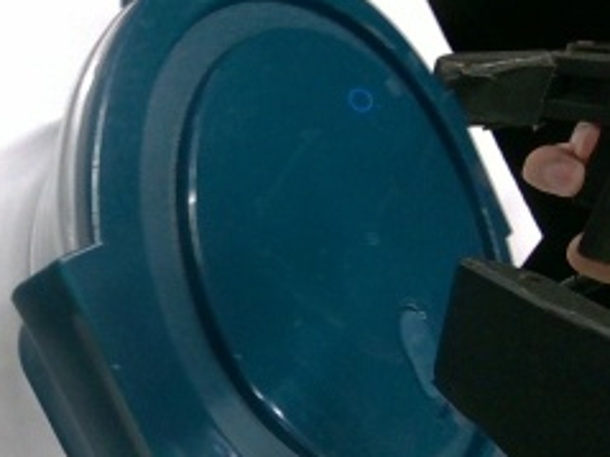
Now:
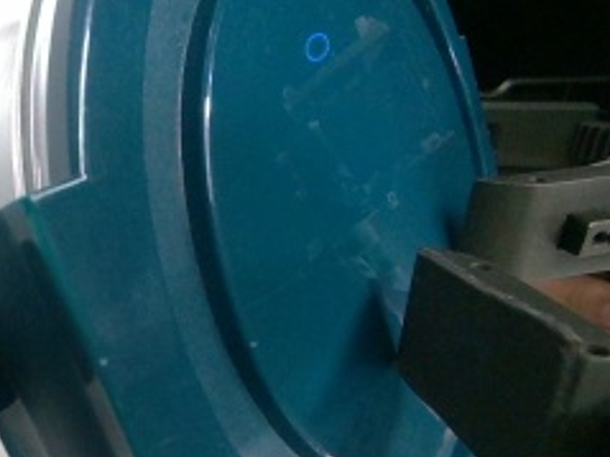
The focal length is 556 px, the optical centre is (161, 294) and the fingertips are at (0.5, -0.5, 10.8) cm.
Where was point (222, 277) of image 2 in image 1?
[211, 313]
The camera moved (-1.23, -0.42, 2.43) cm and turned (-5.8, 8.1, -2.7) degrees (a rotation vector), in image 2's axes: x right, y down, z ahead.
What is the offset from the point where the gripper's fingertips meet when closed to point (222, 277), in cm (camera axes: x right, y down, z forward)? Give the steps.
In image 1: (211, 313)
Lens distortion: small
With the camera's turn undone = (211, 313) rotated by (5.8, -8.1, 2.7) degrees = (133, 257)
Parallax in x = 133 - 222 = -89 px
Pixels from centre = 133 - 161 = -28 px
Depth = (focal length * move right - pixels from centre * move ahead) / parallax = (556 * (-1.23) - (-28) * 2.43) / (-89) = (-683.88 - (-68.04)) / (-89) = -615.84 / (-89) = 6.9 cm
Right of the camera = (x - centre x) * depth / focal length = (222 - 161) * 6.9 / 556 = 0.8 cm
Down from the camera = (y - centre y) * depth / focal length = (277 - 294) * 6.9 / 556 = -0.2 cm
Offset = (right, down, depth) - fingertips = (0.8, -0.2, 6.9) - (0.5, -0.5, 10.8) = (0.3, 0.3, -3.9) cm
Between the fingers? maybe
